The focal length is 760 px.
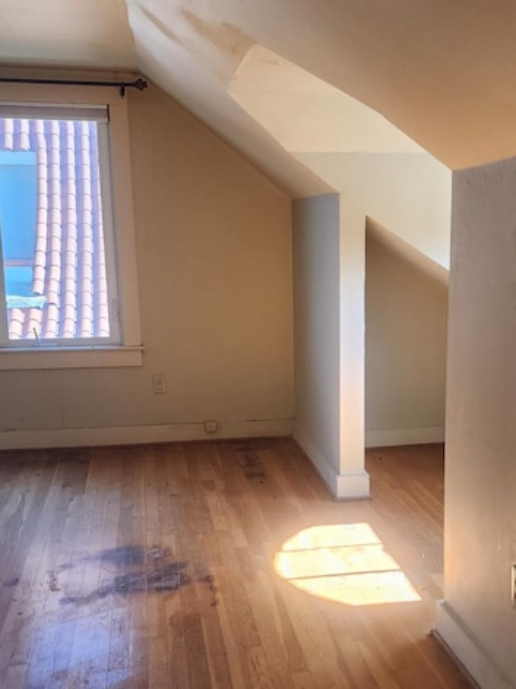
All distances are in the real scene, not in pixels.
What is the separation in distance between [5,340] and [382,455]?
2.31 m

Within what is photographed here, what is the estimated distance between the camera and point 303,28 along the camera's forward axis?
1966 millimetres

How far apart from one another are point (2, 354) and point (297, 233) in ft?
6.08

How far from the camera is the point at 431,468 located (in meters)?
4.03

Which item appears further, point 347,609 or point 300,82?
point 300,82

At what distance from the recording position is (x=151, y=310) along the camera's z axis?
4.66 meters

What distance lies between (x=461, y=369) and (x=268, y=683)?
1046 millimetres

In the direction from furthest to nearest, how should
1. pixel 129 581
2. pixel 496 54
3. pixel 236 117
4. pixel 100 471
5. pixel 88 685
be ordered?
pixel 100 471 > pixel 236 117 > pixel 129 581 > pixel 88 685 > pixel 496 54

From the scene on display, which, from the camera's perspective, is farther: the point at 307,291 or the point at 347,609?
the point at 307,291

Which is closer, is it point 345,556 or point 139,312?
point 345,556

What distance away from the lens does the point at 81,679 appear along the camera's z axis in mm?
2151

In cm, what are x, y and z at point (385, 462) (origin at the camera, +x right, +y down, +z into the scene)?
(72, 67, 419)

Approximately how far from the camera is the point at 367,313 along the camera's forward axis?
434 centimetres

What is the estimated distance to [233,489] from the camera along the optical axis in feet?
12.6

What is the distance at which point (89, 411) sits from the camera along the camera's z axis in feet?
15.4

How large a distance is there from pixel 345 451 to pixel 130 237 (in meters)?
1.87

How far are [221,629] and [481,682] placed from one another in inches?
33.5

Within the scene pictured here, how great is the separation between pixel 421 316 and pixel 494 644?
2.65m

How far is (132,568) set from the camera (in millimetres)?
2907

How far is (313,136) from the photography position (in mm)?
3269

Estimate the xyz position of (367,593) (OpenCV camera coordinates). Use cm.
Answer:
(39, 88, 260)

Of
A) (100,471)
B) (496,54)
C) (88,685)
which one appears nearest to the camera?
(496,54)

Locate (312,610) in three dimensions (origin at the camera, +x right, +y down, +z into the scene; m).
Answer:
(0.18, 0.90, 2.49)
